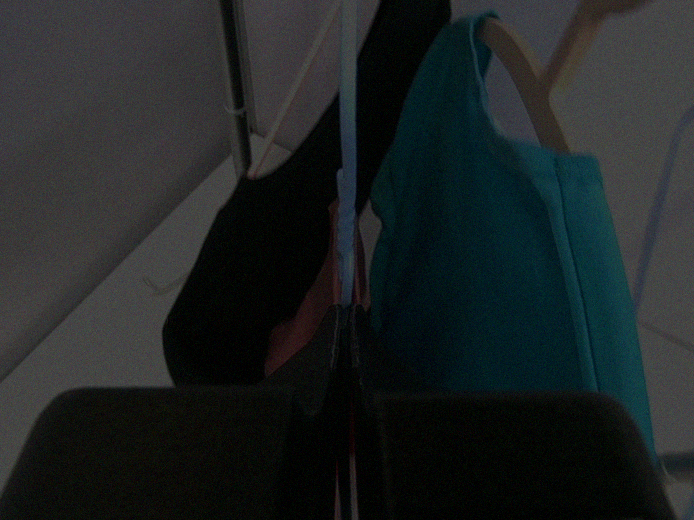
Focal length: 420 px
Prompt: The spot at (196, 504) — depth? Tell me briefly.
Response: Close to 1.2 in.

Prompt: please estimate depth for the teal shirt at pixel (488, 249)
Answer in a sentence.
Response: It's roughly 8.6 in from the lens.

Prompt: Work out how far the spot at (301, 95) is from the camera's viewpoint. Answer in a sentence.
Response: The depth is 25.6 in.

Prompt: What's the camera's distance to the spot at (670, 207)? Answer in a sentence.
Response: The camera is 19.9 in from the spot at (670, 207).

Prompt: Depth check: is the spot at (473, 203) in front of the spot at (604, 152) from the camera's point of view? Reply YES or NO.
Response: YES.

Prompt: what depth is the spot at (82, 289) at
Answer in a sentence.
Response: It's roughly 23.7 in from the lens.

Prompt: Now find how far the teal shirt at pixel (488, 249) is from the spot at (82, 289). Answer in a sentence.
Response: They're about 23.5 in apart.

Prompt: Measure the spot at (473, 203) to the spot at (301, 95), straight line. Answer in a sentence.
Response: I'd say 19.2 in.

